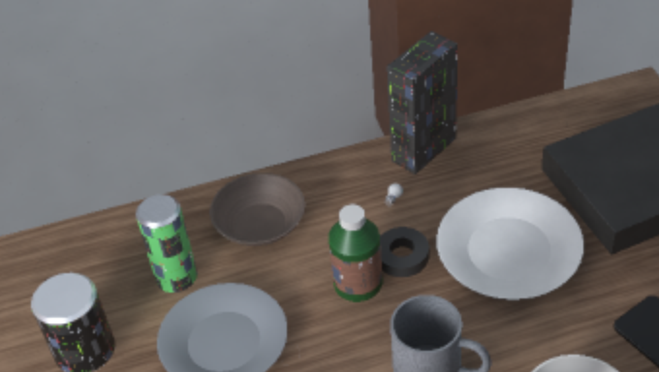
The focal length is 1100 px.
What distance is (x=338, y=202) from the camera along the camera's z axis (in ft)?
4.921

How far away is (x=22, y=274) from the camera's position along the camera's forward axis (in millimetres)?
1455

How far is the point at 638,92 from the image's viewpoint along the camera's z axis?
1.606m

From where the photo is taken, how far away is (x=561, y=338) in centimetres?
132.0

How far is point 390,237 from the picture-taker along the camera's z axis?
1.425 m

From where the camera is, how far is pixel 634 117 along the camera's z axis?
1.506 m

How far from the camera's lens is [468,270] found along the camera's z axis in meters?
1.389

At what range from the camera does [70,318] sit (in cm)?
126.2
